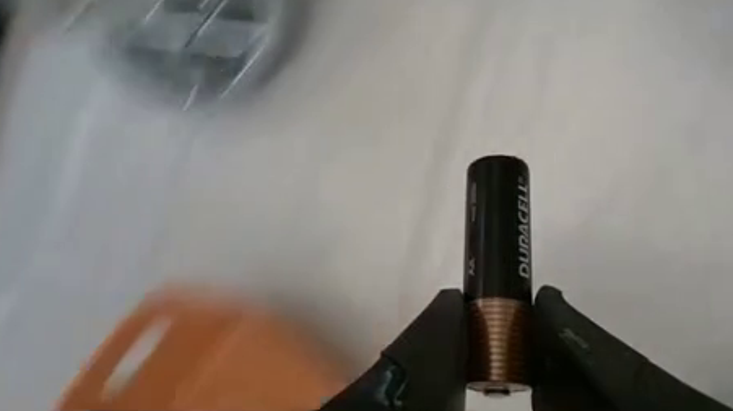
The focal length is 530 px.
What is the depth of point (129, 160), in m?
0.273
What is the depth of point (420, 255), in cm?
22.5
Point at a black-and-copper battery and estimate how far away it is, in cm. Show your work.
Pixel: (498, 239)
Edges: (465, 275), (530, 275)
Size in the image = 530 - 465 = 65 px
Actual size ~ 1.2 cm
Distance = focal length * actual size / size in the image = 530 * 1.2 / 65 = 9.8 cm
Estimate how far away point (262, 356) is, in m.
0.239
